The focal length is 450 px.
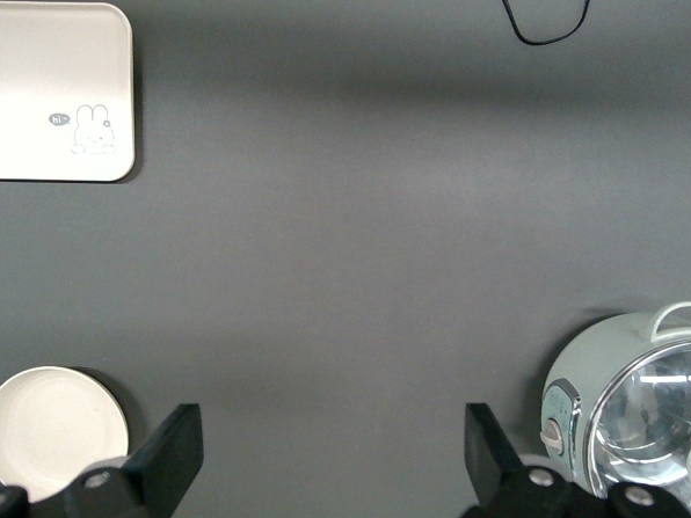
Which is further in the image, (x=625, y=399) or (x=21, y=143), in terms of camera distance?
(x=21, y=143)

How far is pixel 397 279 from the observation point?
0.589 metres

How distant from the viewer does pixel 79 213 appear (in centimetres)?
60.2

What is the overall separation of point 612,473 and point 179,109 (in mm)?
709

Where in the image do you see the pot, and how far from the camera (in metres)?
(598,372), 0.473 metres

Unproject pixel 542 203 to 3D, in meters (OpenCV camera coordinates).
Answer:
(0.252, -0.072, 0.570)

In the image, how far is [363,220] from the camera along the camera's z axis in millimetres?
584

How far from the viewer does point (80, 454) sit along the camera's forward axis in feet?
2.066

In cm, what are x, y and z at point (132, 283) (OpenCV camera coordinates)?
(-28.7, 3.3, 60.8)

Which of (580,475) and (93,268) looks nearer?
(580,475)

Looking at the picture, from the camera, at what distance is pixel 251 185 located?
1.925ft

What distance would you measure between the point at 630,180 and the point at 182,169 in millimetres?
577

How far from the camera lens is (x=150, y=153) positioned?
59.0cm

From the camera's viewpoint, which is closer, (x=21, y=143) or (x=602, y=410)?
(x=602, y=410)

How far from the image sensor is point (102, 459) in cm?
62.9

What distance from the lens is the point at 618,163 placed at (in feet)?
1.840

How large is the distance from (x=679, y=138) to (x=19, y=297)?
2.940 ft

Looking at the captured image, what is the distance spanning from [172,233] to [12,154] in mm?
234
